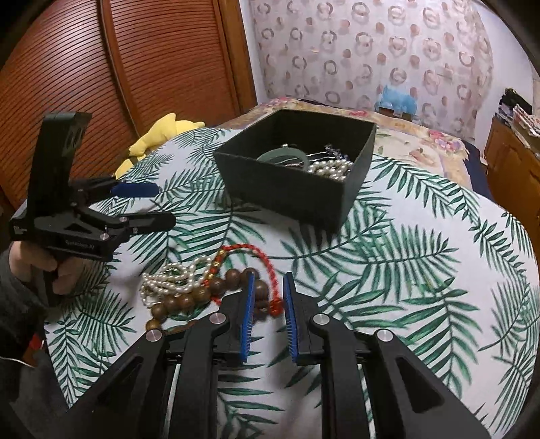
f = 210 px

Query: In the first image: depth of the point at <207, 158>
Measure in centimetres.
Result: 29.6 centimeters
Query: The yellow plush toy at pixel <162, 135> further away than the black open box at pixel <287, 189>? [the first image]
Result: yes
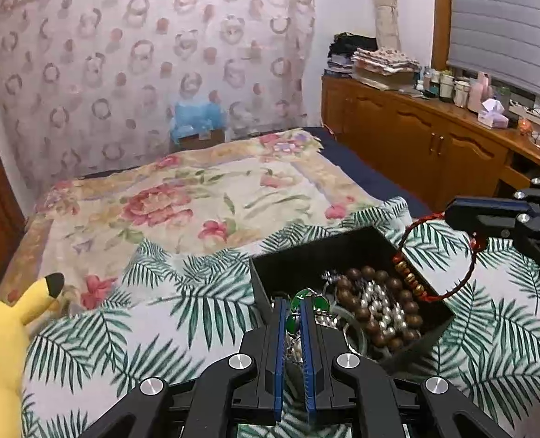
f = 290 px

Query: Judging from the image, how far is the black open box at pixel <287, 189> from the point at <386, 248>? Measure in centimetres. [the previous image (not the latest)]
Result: 9.5 centimeters
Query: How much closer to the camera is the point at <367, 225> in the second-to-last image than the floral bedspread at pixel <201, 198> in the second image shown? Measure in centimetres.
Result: 81.8 centimeters
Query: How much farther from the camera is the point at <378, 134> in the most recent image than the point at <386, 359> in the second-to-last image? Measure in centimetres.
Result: 158.8 centimeters
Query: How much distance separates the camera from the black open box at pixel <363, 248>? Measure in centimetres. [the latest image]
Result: 27.4 centimeters
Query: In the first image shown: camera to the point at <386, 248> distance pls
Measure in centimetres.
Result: 15.1 centimeters
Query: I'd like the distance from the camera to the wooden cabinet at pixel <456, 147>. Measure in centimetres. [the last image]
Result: 112.5 centimeters
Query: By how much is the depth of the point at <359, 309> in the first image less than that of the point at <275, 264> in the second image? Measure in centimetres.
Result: 12.2 centimeters
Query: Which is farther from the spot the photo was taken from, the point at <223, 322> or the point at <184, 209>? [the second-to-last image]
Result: the point at <184, 209>
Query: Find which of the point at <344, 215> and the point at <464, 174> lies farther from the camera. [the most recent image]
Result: the point at <464, 174>
